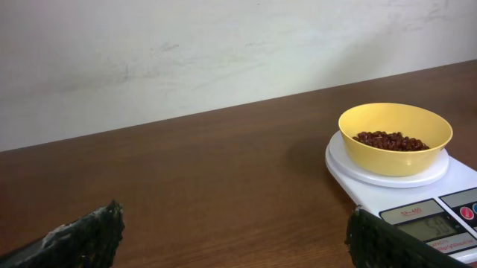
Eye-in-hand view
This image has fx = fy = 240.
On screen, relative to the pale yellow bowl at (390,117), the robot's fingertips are lower.
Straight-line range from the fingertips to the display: 258 millimetres.
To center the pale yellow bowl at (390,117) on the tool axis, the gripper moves 222 millimetres right and 61 millimetres down.
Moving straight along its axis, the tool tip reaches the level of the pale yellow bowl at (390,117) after 256 millimetres.
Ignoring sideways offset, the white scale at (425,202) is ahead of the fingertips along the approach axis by 138 millimetres.
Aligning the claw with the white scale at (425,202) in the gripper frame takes 210 millimetres right and 114 millimetres down.
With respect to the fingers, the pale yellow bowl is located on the right.
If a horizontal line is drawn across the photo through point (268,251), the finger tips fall above it.
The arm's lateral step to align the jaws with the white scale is 210 millimetres right.
